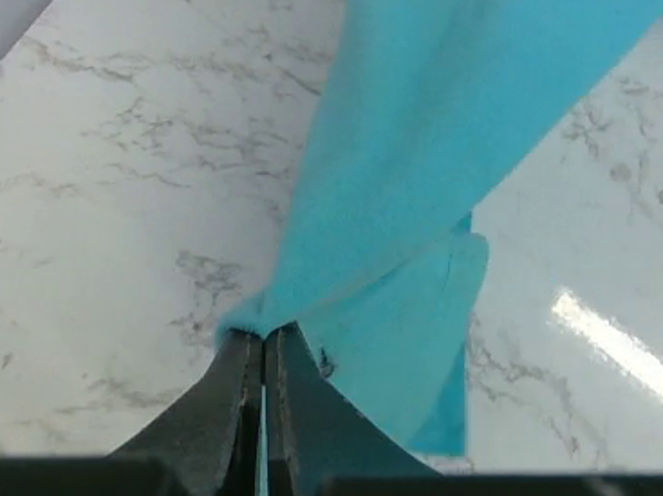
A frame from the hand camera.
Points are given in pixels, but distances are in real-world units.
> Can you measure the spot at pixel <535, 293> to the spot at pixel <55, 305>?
Around 34 centimeters.
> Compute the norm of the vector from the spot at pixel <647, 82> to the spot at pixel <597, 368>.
Around 20 centimeters.
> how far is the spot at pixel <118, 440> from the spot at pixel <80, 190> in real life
Around 19 centimeters.
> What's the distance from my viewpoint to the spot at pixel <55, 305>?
Around 50 centimeters.
